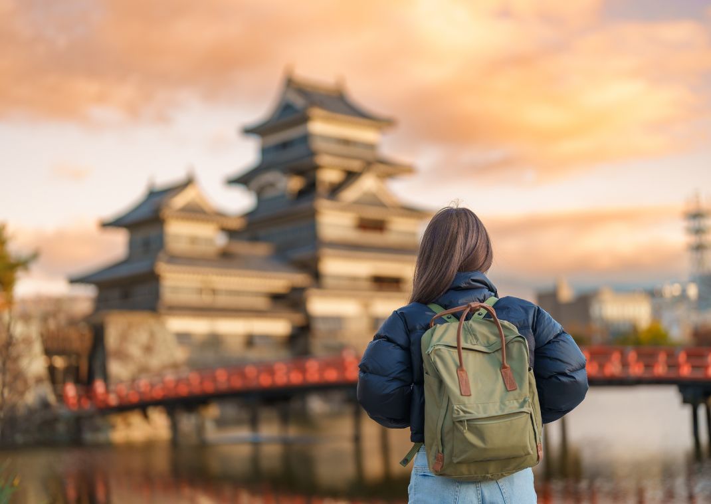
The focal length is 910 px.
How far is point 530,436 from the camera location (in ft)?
10.8

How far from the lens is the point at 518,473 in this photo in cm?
344

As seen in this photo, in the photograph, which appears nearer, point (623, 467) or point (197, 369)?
point (623, 467)

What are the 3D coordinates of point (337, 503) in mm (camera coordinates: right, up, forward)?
(-309, -4249, 15359)

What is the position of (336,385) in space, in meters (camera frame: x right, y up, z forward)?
(-0.49, -3.44, 23.39)

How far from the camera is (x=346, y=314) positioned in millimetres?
40344

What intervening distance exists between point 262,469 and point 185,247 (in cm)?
1785

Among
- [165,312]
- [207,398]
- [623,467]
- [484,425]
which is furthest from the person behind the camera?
[165,312]

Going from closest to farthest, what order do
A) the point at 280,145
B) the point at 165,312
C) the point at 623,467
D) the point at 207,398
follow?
1. the point at 623,467
2. the point at 207,398
3. the point at 165,312
4. the point at 280,145

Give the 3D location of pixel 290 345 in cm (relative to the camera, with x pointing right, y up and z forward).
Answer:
(-277, -400, 3891)

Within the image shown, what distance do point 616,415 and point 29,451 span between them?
785 inches

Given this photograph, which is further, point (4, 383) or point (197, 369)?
point (197, 369)

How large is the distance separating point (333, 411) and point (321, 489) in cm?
2190

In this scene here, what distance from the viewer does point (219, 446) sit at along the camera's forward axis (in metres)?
26.0

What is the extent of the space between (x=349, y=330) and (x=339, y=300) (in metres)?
1.40

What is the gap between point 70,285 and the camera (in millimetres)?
37656

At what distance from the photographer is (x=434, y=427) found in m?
3.29

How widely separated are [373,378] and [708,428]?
21421mm

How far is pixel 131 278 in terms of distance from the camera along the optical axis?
120ft

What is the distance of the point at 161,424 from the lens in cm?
2980

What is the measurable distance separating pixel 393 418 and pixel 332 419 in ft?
105

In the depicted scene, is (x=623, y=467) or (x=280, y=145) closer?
(x=623, y=467)

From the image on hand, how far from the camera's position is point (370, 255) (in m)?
41.0
